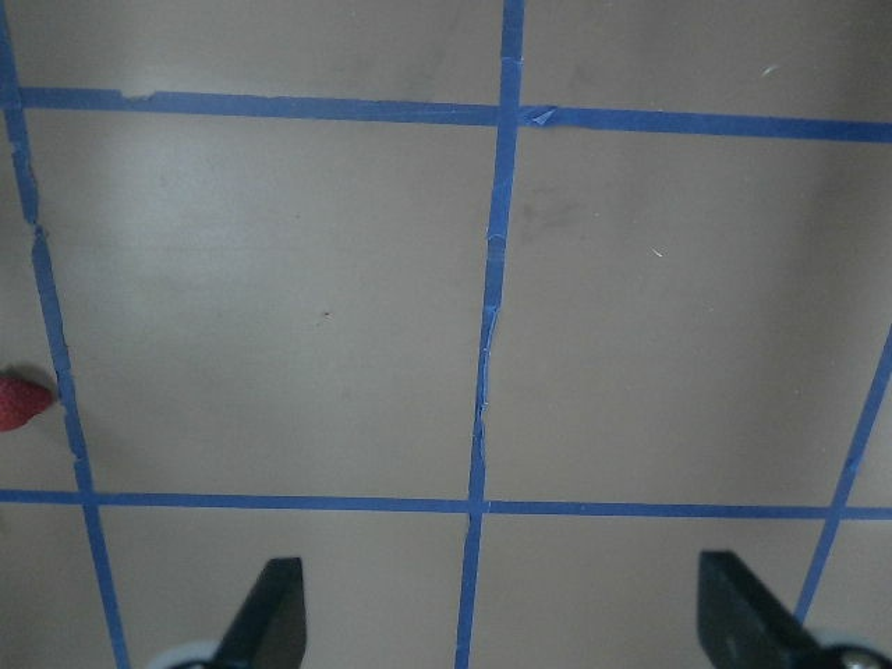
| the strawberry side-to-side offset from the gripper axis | 0.247m to the left. |
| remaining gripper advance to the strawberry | 0.192m. |
